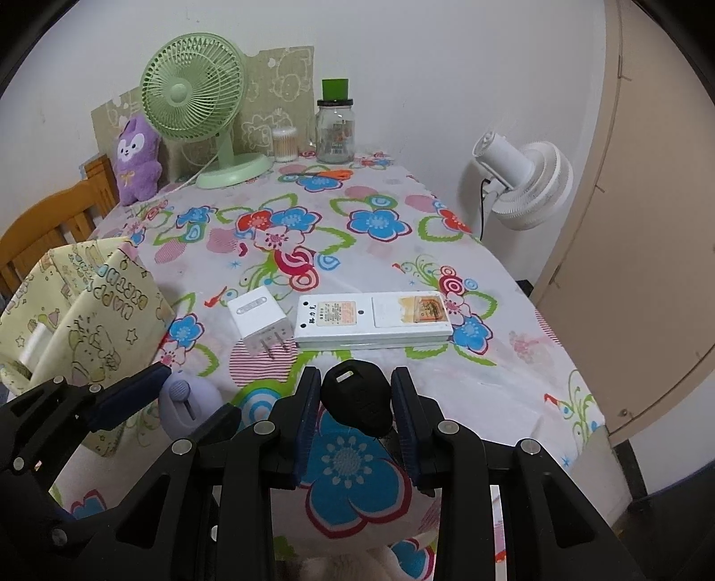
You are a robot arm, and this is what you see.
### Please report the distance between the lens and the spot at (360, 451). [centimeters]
16

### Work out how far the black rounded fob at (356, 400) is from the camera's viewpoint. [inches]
5

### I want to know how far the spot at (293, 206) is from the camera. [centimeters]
38

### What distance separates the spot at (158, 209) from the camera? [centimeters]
40

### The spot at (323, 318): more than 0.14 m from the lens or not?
Yes.

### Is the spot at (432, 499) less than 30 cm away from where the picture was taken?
Yes.

